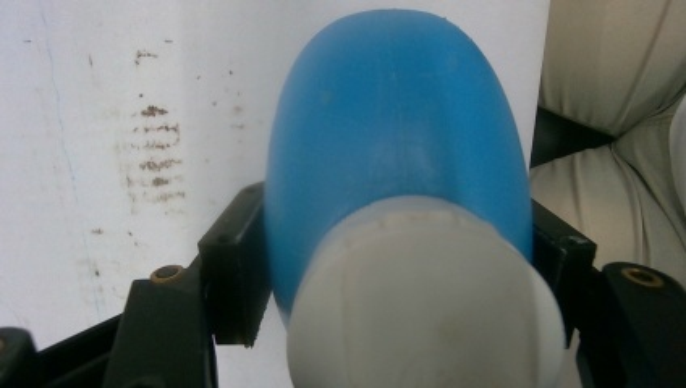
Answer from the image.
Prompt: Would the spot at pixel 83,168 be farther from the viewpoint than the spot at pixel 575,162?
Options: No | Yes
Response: No

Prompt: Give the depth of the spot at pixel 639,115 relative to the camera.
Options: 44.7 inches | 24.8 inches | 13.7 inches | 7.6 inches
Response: 13.7 inches

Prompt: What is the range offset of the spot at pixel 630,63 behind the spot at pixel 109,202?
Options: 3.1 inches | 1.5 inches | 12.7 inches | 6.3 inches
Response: 3.1 inches

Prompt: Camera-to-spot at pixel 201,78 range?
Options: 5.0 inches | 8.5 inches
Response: 8.5 inches

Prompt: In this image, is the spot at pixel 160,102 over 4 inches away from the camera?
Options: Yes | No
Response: Yes

